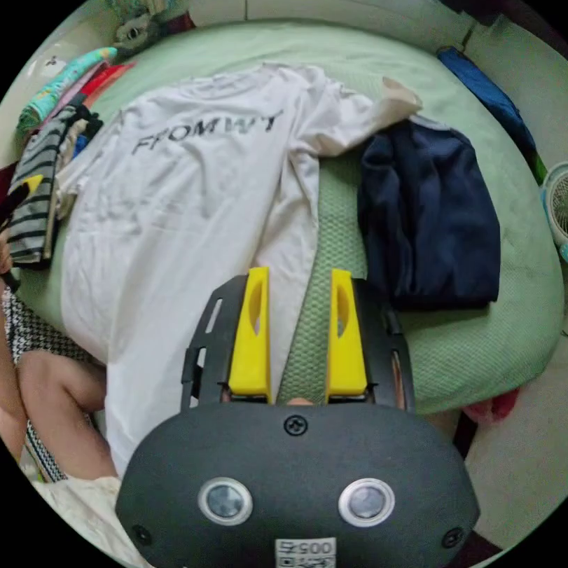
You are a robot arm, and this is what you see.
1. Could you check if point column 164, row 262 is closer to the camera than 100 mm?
no
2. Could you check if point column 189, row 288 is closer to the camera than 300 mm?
yes
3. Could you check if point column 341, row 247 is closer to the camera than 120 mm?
no
